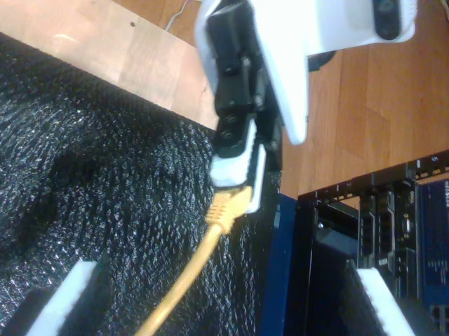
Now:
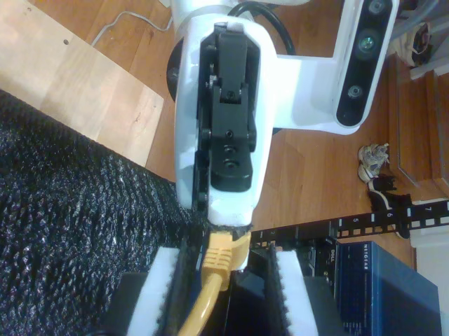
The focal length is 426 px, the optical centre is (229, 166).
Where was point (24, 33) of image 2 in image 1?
[95, 20]
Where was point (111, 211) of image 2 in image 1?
[188, 171]
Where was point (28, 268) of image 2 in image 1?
[120, 223]
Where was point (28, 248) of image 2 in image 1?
[118, 206]
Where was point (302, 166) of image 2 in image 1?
[386, 131]
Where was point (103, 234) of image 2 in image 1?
[182, 192]
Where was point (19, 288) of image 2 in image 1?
[113, 241]
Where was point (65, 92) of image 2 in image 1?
[137, 70]
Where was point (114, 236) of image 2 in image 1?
[193, 194]
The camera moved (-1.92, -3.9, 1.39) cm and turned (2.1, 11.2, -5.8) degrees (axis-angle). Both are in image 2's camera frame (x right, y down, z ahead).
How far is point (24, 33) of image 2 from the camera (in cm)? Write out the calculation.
In image 1: (95, 20)
Lens distortion: small
With the camera's turn undone = (95, 20) rotated by (-2.1, -11.2, 5.8) degrees = (15, 8)
Shift in y = 8 − 33 = -25 px
Pixels from centre = 8 − 166 = -158 px
Depth = (focal length × move down − pixels from centre × move ahead) ÷ shift = (426 × (-3.9) − (-158) × 1.39) ÷ (-25) = (-1661.4 − (-219.62)) ÷ (-25) = -1441.78 ÷ (-25) = 57.7 cm
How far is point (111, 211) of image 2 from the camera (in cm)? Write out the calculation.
In image 1: (188, 171)
Lens distortion: small
With the camera's turn undone = (188, 171) rotated by (-2.1, -11.2, 5.8) degrees = (100, 178)
Shift in y = 178 − 211 = -33 px
Pixels from centre = 178 − 166 = 12 px
Depth = (focal length × move down − pixels from centre × move ahead) ÷ shift = (426 × (-3.9) − 12 × 1.39) ÷ (-33) = (-1661.4 − 16.68) ÷ (-33) = -1678.08 ÷ (-33) = 50.9 cm
